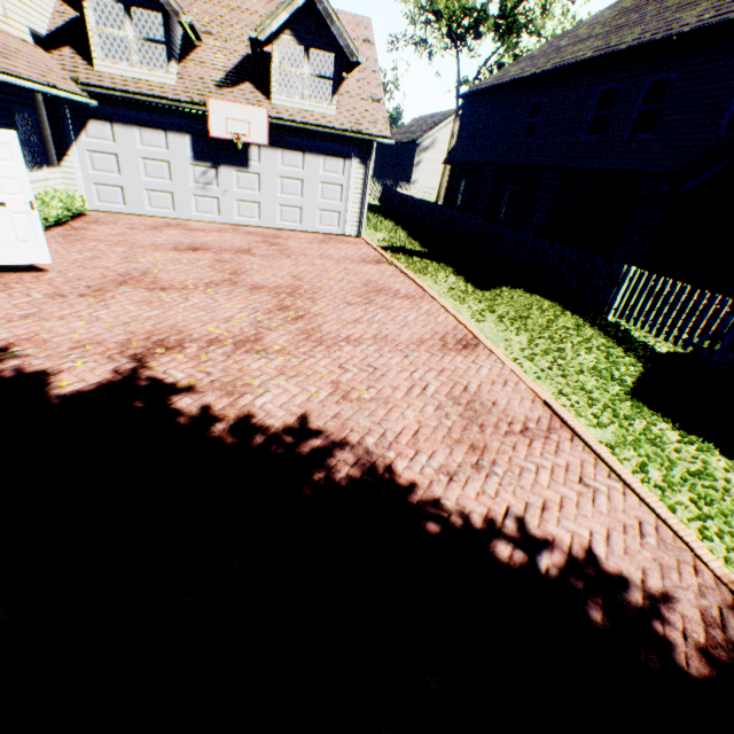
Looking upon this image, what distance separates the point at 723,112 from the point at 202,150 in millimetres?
15072

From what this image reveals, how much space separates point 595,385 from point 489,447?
3267mm

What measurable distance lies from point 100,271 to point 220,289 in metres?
2.56

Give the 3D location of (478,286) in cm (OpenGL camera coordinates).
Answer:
(321, 232, -1054)

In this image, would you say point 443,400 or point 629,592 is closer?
point 629,592

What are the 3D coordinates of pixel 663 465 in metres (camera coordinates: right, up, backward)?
(4.13, -1.37, -5.12)

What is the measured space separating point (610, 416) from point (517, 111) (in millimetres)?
17709

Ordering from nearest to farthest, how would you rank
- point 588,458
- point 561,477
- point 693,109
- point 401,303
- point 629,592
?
point 629,592 < point 561,477 < point 588,458 < point 401,303 < point 693,109

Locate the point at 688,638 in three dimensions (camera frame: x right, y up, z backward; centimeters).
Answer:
(283, -239, -323)

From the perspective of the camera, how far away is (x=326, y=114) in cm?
1261

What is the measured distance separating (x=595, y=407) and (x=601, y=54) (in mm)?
14198

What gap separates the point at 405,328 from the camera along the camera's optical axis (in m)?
7.54

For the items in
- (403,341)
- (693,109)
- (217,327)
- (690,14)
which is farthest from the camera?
(690,14)

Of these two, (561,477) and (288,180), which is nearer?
(561,477)

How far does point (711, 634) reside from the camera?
3.29 meters

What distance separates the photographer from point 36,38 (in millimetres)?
10312

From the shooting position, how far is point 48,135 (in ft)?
35.8

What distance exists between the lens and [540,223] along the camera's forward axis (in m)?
16.0

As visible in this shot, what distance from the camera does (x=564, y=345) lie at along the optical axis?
25.5 feet

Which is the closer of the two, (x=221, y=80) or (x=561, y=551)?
(x=561, y=551)

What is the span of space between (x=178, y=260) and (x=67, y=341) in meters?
4.37

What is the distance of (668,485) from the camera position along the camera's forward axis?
4832 millimetres

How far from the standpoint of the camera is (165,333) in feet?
19.6
